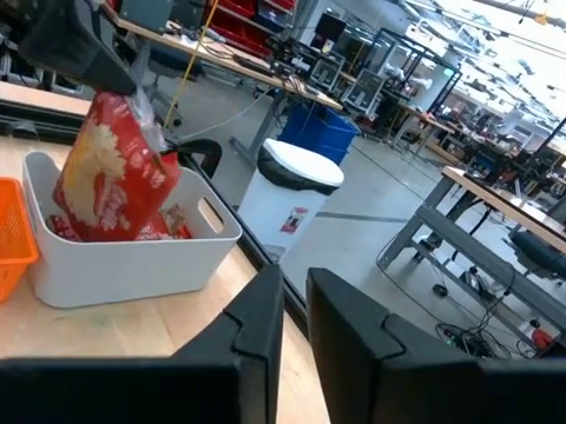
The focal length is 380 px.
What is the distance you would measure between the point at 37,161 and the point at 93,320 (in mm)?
156

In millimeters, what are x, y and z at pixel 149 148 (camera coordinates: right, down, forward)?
(-108, -51, 299)

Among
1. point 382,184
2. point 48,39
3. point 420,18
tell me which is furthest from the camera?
point 420,18

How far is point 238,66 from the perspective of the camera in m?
2.24

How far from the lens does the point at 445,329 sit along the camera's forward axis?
238.8cm

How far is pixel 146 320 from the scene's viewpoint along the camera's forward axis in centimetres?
34.4

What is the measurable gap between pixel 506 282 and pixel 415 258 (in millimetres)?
843

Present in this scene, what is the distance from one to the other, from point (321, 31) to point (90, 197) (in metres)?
5.16

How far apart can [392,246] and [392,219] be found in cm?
104.9

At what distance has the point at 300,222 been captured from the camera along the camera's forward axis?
192.3 cm

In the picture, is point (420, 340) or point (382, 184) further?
point (382, 184)

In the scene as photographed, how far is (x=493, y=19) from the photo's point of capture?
15.227 ft

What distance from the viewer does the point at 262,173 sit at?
5.692ft

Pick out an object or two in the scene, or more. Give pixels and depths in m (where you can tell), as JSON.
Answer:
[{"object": "white bin", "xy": [218, 236]}, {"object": "red snack bag", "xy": [112, 165], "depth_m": 0.301}]

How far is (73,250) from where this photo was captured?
0.906 ft

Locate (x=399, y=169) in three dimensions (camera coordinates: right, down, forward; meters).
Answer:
(1.542, -0.576, 5.216)

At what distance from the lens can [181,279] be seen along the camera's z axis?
376 mm

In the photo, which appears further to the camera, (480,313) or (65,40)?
(480,313)
